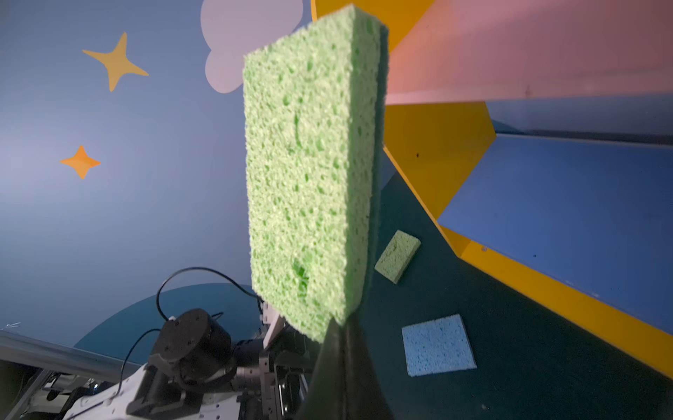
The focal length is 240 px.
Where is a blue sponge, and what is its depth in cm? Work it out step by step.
Pixel: (438, 350)
Edges: (405, 350), (468, 341)
Size in pixels = √((468 - 405)² + (350 - 341)²) = 64 px
True size ≈ 11.7 cm
Depth = focal length · true size / size in pixels = 240 · 11.7 / 64 = 43.9 cm
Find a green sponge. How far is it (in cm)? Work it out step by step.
Pixel: (314, 79)
Edges: (296, 328), (319, 20)
Size in pixels = √((319 - 296)² + (328 - 20)²) = 309 px
True size ≈ 10.8 cm
Depth = focal length · true size / size in pixels = 240 · 10.8 / 309 = 8.4 cm
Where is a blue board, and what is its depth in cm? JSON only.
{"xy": [566, 204], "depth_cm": 32.3}
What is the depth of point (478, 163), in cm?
45.1
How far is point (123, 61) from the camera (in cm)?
49.5
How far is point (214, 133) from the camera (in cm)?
60.3
